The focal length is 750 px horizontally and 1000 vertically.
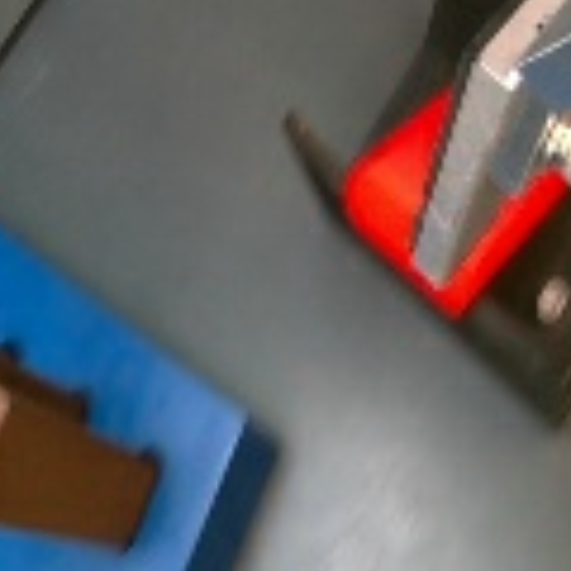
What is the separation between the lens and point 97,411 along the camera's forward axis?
0.30 m

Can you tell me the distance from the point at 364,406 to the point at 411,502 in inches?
1.37

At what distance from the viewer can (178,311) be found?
361mm

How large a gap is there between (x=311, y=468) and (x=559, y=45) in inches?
9.58

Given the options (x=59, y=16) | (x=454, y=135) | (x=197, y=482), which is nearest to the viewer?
(x=454, y=135)

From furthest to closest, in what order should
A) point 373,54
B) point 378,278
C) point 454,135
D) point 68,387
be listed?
point 373,54 > point 378,278 > point 68,387 > point 454,135

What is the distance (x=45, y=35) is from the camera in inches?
16.71

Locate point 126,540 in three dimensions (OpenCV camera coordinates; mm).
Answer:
(-61, 72, 285)

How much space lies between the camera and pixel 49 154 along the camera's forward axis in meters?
0.40

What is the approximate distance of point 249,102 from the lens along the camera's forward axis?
37.6 cm

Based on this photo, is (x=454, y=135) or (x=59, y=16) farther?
(x=59, y=16)

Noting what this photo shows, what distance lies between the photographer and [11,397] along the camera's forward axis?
0.20m

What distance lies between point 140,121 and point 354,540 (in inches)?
7.63

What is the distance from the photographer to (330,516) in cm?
32.1

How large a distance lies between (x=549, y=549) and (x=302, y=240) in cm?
14.0

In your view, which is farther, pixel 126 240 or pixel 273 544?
pixel 126 240

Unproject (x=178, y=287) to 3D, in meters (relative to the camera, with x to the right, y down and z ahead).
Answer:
(-0.053, 0.000, 0.364)

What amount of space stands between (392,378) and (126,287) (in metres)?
0.14

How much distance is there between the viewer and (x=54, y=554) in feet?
0.97

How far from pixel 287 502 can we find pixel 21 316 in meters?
0.13

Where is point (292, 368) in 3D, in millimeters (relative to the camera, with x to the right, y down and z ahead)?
(2, 27, 339)

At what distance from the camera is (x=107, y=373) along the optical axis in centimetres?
30.7
